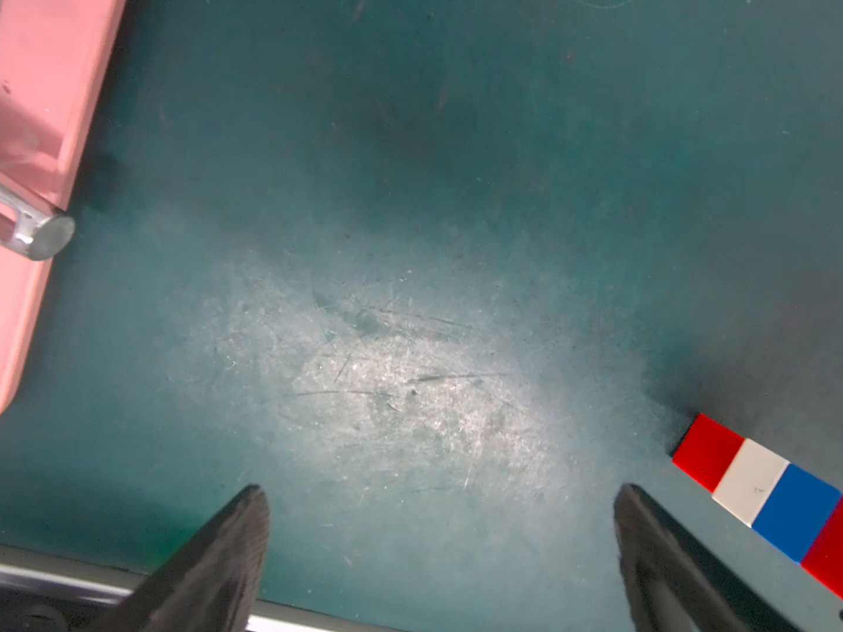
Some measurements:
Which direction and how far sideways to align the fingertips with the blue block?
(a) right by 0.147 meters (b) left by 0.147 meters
a
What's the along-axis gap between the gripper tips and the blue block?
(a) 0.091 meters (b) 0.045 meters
b
